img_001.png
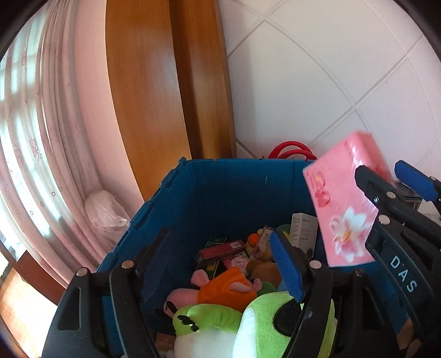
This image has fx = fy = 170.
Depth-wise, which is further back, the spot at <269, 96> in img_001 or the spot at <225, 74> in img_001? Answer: The spot at <269, 96> in img_001.
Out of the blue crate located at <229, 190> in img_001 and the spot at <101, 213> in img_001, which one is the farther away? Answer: The spot at <101, 213> in img_001.
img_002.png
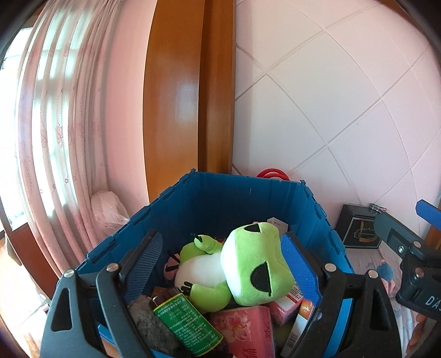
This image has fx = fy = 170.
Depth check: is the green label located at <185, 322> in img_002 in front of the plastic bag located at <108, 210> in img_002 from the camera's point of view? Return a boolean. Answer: True
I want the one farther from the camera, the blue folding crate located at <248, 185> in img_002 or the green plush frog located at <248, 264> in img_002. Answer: The blue folding crate.
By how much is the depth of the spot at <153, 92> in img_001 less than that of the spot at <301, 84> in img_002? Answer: 5.8 inches.
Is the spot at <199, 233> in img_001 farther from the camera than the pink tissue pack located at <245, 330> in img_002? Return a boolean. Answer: True
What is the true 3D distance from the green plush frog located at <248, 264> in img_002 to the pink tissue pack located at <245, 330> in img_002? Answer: 4.2 inches.
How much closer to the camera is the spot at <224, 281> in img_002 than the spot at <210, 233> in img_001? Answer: 11.1 inches.
